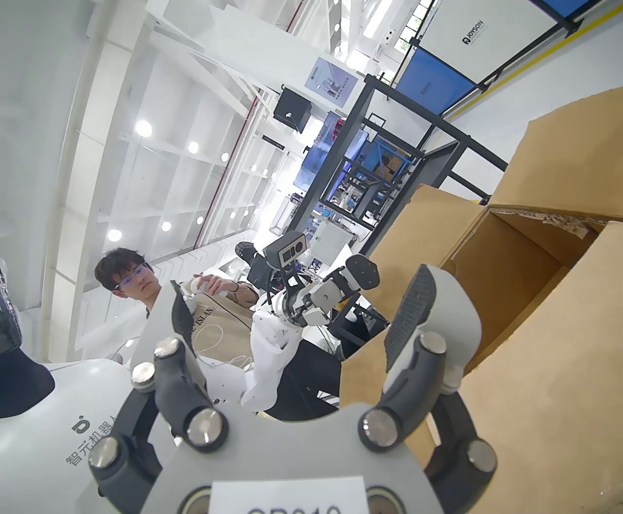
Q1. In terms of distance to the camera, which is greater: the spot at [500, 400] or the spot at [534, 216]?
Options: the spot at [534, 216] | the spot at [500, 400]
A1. the spot at [534, 216]

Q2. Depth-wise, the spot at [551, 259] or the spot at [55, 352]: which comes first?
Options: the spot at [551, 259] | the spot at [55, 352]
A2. the spot at [551, 259]

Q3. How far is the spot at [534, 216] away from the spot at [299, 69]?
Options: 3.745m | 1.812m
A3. 3.745m

